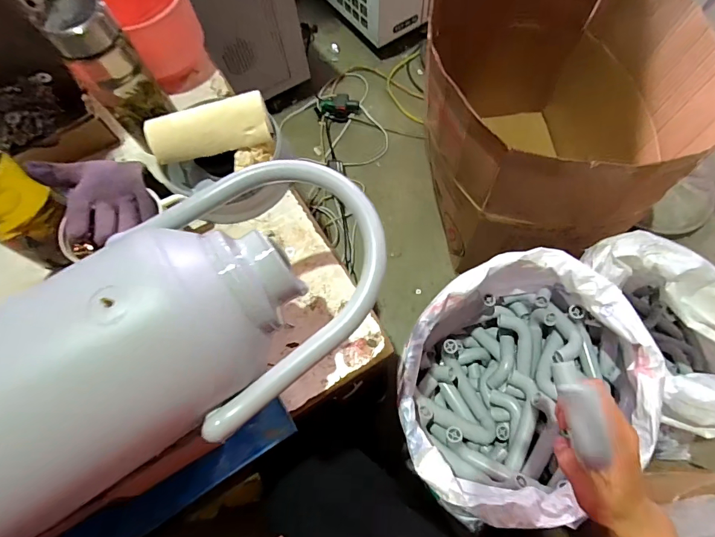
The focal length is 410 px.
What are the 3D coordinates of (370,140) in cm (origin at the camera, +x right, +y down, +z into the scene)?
(5.1, -44.4, 142.9)

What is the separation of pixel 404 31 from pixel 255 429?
1533 mm

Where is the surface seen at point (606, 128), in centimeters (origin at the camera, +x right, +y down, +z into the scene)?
(72.3, -40.5, 112.1)

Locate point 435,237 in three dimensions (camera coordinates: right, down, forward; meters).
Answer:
(0.246, -0.096, 1.257)

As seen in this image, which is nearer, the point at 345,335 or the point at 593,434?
the point at 593,434

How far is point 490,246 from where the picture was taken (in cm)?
103.9

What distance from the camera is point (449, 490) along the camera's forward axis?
1.761ft

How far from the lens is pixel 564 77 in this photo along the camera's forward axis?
3.942 ft

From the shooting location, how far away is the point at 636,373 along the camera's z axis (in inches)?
22.19

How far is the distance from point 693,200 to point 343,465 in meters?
1.406

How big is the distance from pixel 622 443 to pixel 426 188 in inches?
42.38

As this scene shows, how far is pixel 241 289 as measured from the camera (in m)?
0.325

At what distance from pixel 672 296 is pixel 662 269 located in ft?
0.226

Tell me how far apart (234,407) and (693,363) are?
1.095m

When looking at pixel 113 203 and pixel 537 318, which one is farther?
pixel 537 318

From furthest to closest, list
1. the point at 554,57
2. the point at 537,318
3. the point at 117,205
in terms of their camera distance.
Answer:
the point at 554,57
the point at 537,318
the point at 117,205

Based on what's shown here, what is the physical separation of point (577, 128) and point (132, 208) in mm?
1247

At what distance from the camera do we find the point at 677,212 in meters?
1.247

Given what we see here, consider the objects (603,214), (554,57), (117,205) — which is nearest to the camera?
(117,205)

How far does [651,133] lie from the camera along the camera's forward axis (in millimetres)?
983

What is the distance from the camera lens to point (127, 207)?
19.97 inches

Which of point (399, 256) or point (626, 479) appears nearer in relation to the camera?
point (626, 479)

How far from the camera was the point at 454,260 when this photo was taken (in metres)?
1.281
